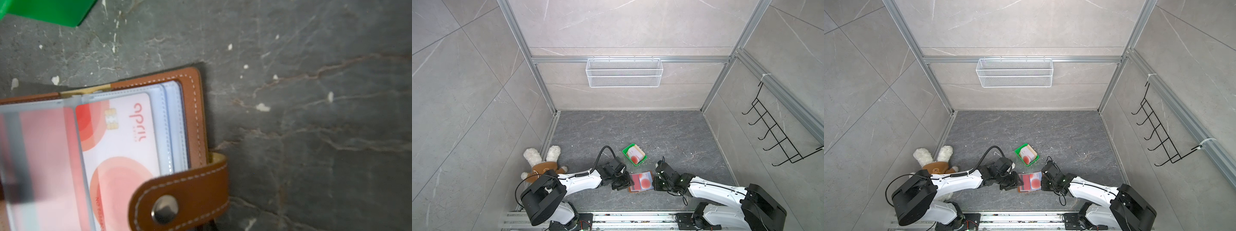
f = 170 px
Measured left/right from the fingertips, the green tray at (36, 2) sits 7.6 cm to the left.
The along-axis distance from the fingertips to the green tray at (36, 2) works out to 4.2 cm.
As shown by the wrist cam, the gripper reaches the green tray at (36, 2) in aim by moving up.
